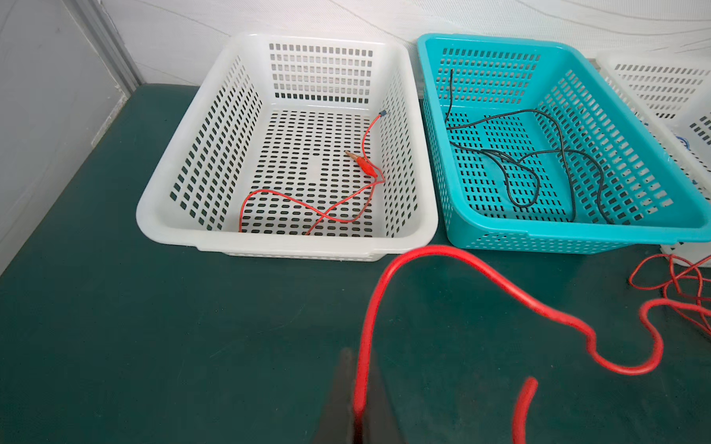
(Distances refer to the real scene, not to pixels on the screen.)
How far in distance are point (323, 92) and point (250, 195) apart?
217 millimetres

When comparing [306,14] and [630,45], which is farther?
[630,45]

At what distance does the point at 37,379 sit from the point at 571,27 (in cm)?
80.5

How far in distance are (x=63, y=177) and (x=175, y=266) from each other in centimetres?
26.4

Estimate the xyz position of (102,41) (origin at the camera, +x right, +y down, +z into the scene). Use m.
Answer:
(-0.415, -0.277, 0.422)

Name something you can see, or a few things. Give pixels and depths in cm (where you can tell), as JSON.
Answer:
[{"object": "teal basket", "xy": [552, 233], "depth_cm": 23.9}, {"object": "green mat", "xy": [143, 336], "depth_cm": 27.3}, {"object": "black cable", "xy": [552, 151]}, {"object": "clip-ended red cable", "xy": [362, 163]}]

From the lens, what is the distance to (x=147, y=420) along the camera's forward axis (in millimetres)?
238

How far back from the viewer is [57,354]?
25.9 cm

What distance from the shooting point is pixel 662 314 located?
31.6cm

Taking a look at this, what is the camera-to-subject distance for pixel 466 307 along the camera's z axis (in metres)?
0.31

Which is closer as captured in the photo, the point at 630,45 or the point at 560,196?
the point at 560,196

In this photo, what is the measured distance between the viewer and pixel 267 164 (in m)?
0.39

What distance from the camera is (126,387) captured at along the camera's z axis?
0.25m

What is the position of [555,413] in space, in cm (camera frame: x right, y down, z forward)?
(19.0, 17.0, 26.0)

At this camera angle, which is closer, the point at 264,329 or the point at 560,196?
the point at 264,329

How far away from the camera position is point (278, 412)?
24.8 cm

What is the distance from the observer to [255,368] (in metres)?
0.26

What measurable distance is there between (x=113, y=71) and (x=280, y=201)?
41.0 cm
